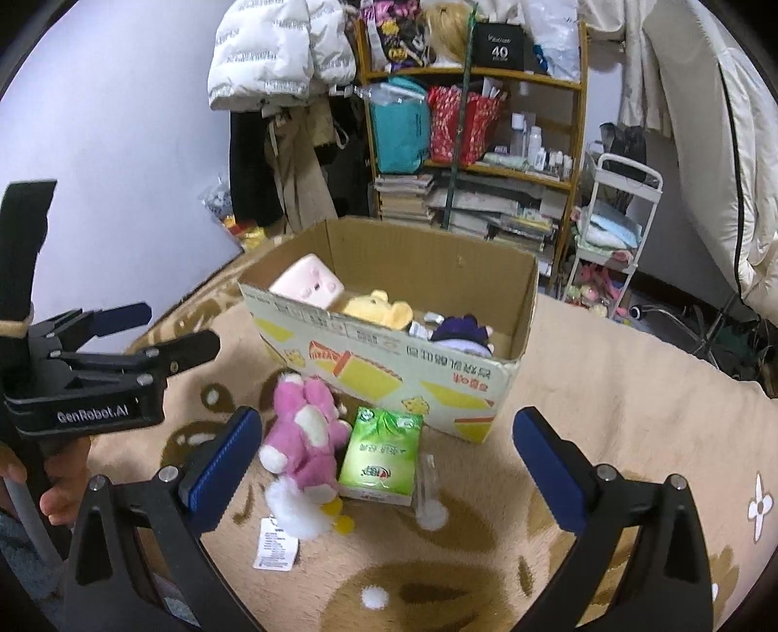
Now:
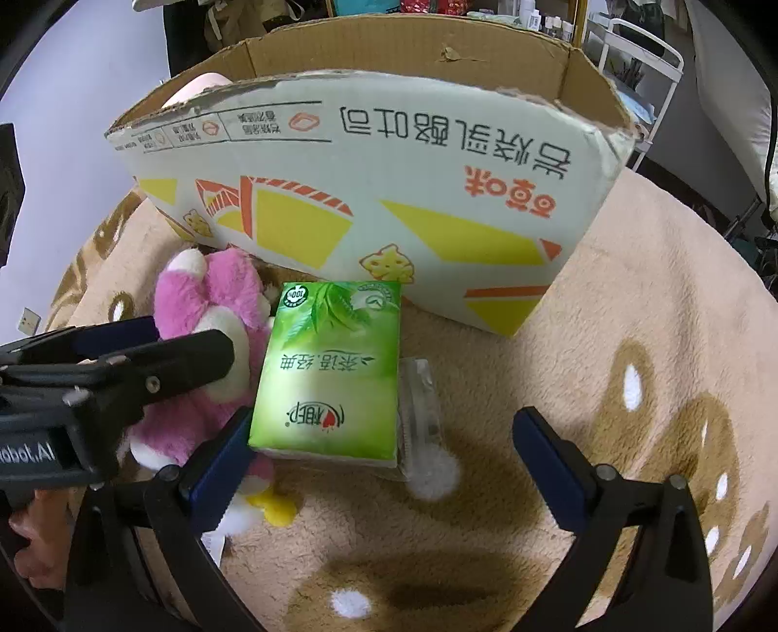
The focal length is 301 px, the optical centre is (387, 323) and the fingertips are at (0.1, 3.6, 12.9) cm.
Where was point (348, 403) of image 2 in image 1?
[392, 468]
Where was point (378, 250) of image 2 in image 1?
[412, 397]
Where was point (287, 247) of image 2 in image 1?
[358, 387]
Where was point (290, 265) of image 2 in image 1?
[356, 395]
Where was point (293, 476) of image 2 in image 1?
[353, 510]
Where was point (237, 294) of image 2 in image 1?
[322, 402]
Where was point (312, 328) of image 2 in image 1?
[376, 433]
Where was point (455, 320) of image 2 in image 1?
[449, 433]
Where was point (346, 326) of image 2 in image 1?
[393, 434]
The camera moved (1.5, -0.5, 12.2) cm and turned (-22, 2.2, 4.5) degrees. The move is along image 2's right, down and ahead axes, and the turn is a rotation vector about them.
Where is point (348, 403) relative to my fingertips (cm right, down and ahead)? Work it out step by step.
In image 1: (392, 468)
Lens distortion: too large to triangulate
Depth by eye ≈ 9.6 cm
Right of the camera = (x − centre x) × depth ÷ focal length = (348 − 387) × 9.6 ÷ 301 = -1.2 cm
Down from the camera = (y − centre y) × depth ÷ focal length = (403 − 323) × 9.6 ÷ 301 = 2.6 cm
Offset = (right, down, depth) − fingertips = (-1.2, 2.6, 9.6) − (0.1, 3.6, 12.9) = (-1.3, -1.0, -3.3) cm
Between the fingers? no
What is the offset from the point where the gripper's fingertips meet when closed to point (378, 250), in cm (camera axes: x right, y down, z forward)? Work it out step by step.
In image 1: (412, 397)
Lens distortion: too large to triangulate
Depth by eye ≈ 11.4 cm
Right of the camera = (x − centre x) × depth ÷ focal length = (378 − 387) × 11.4 ÷ 301 = -0.3 cm
Down from the camera = (y − centre y) × depth ÷ focal length = (250 − 323) × 11.4 ÷ 301 = -2.8 cm
Offset = (right, down, depth) − fingertips = (-0.3, -2.8, 11.4) − (0.1, 3.6, 12.9) = (-0.4, -6.4, -1.5) cm
Between the fingers? no
